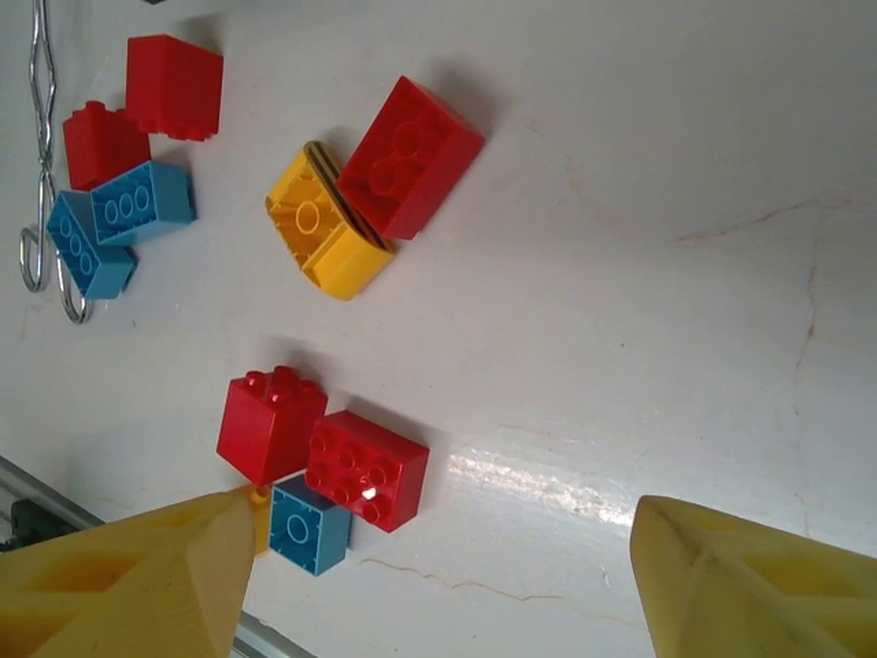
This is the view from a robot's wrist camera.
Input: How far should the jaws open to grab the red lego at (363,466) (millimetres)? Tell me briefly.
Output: Side to side, the width of the red lego at (363,466) is about 35 millimeters.
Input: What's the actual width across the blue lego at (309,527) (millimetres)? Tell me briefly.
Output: The blue lego at (309,527) is roughly 42 millimeters across.
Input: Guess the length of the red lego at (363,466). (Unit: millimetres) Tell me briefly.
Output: End to end, the red lego at (363,466) spans about 51 millimeters.
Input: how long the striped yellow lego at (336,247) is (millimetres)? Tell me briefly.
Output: The object referred to as the striped yellow lego at (336,247) is roughly 59 millimeters long.
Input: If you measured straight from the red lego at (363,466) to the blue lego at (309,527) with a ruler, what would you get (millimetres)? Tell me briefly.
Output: Going straight from the red lego at (363,466) to the blue lego at (309,527) covers 44 millimeters.
